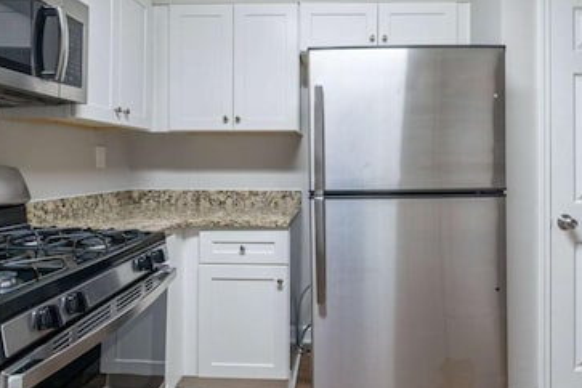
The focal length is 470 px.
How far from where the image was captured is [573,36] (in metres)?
1.99

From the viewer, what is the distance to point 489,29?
220cm

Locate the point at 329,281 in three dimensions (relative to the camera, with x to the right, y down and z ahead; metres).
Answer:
(0.16, 0.36, 1.89)

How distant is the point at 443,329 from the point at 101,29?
6.31 feet

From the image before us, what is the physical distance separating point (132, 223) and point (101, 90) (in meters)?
0.60

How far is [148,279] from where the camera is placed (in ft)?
5.27

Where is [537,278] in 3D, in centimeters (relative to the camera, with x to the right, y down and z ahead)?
(113, 38, 202)

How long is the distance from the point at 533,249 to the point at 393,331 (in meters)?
0.78

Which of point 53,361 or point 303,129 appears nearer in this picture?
point 53,361

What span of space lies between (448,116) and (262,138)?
4.70 ft

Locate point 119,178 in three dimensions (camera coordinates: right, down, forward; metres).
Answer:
(-1.01, -0.09, 2.93)

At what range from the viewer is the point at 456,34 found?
8.25 ft

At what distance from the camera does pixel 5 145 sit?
6.56 feet

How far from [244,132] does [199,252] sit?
827 millimetres

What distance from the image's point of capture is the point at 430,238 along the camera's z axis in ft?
6.03

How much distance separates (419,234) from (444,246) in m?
0.12

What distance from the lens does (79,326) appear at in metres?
1.17

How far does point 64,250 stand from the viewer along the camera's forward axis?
1.43 m

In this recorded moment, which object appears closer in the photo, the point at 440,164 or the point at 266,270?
the point at 440,164

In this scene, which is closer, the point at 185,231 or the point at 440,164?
the point at 440,164

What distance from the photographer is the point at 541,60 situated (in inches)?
79.3

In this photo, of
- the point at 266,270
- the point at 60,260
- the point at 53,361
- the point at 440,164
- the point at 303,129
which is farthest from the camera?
the point at 303,129

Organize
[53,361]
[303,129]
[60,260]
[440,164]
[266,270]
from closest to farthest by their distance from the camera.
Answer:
[53,361] < [60,260] < [440,164] < [266,270] < [303,129]
